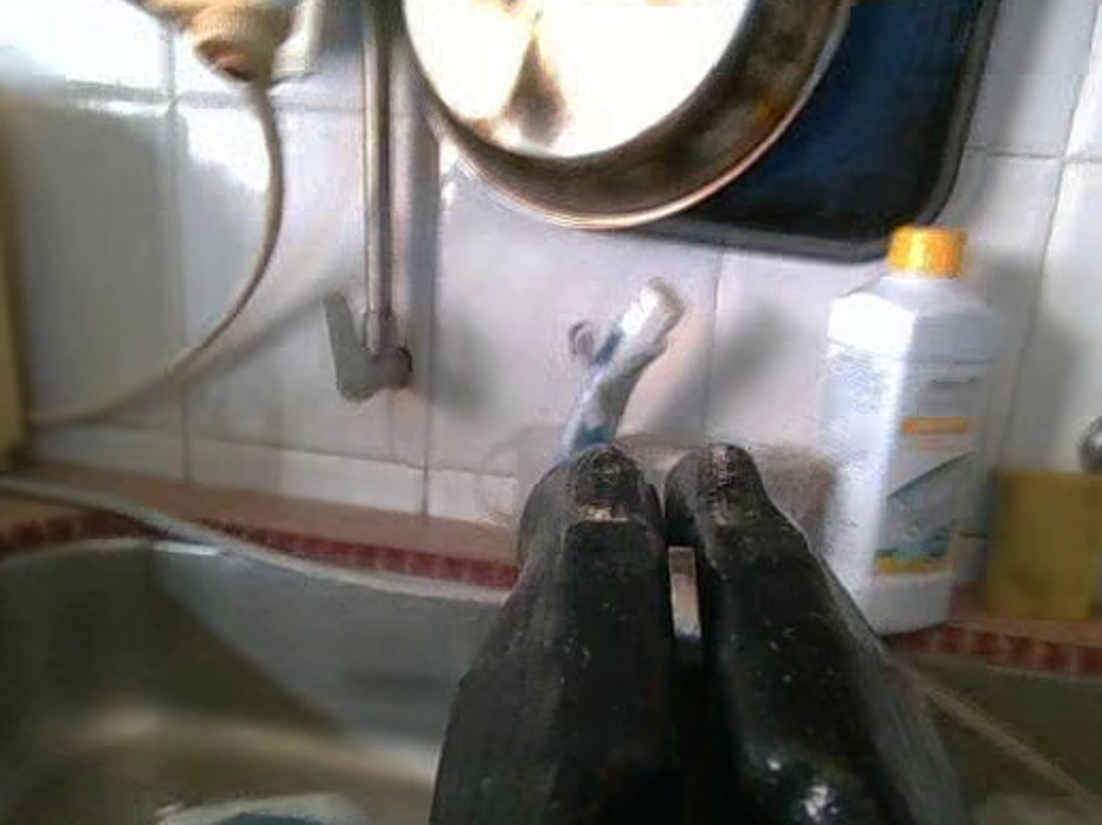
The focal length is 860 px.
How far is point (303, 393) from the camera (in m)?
0.606
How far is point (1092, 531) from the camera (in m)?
0.502
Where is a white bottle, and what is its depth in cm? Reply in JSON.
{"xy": [911, 337], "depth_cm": 43.1}
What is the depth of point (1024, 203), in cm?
49.4
